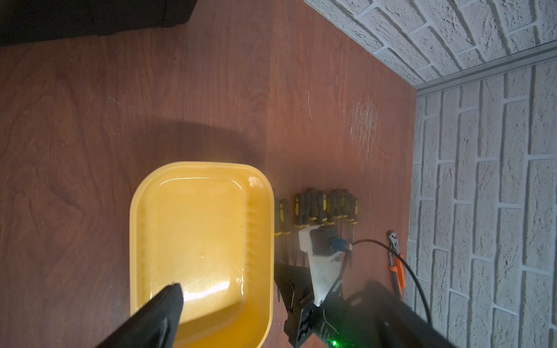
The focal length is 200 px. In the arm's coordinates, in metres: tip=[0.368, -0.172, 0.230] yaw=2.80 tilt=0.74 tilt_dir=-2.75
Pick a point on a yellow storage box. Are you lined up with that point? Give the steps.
Yellow storage box: pixel (195, 225)
Spot straight below the gripper: (188, 217)
Offset right in the image ≈ 0.010 m
Offset up in the image ≈ -0.012 m
Image right, in the arm's axes = (cos(yaw), sin(yaw)) = (cos(2.80), sin(2.80)) = (-0.942, 0.335)
Image up, in the arm's axes = (-sin(yaw), cos(yaw)) = (-0.335, -0.942)
Move = offset right · image right + offset up · image up = 0.010 · (-0.942, 0.335) + (-0.012) · (-0.335, -0.942) = (-0.005, 0.015) m
Target = tip + move = (0.368, -0.172) + (-0.005, 0.015) = (0.363, -0.157) m
Distance to move = √((-0.005)² + 0.015²) = 0.016 m
Lined up (within 0.02 m)? 0.016 < 0.02, so yes
